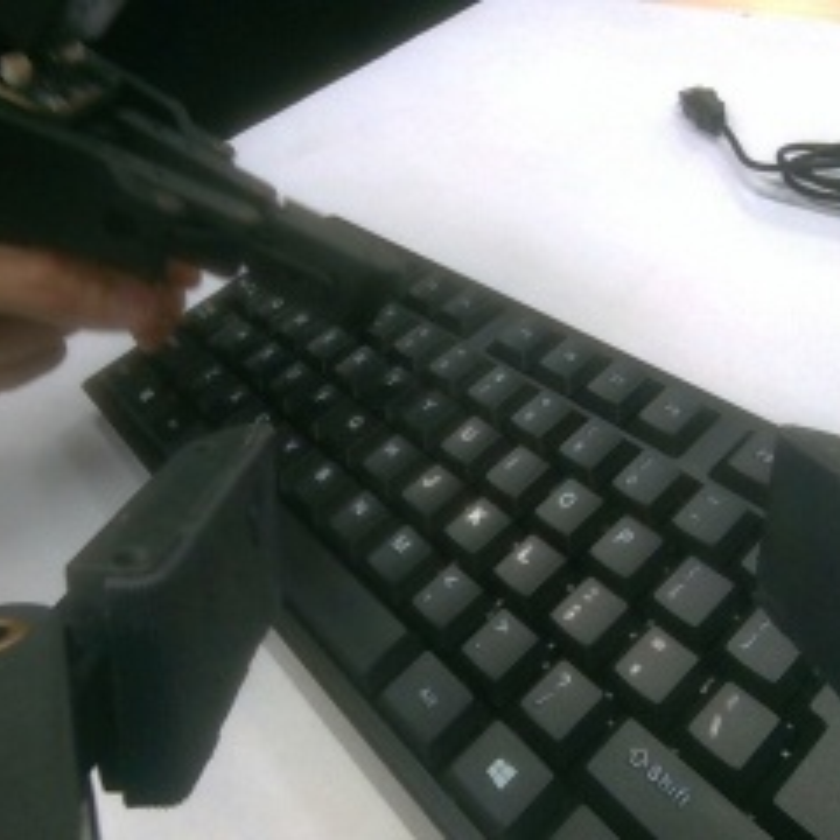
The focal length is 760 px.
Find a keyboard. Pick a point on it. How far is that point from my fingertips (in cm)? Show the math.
Where the fingertips would meet: pixel (510, 464), depth: about 11.2 cm
Keyboard: pixel (537, 638), depth: about 17.1 cm
Forward = object depth - fingertip depth = 17.1 - 11.2 = 5.9 cm
Right of the fingertips: about 1.1 cm
Down from the fingertips: about 4.3 cm
Distance = sqrt(forward^2 + right^2 + down^2) = sqrt(5.9^2 + 1.1^2 + 4.3^2) = 7.4 cm
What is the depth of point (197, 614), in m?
0.073
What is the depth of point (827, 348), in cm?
24.0
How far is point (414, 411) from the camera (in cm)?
23.1
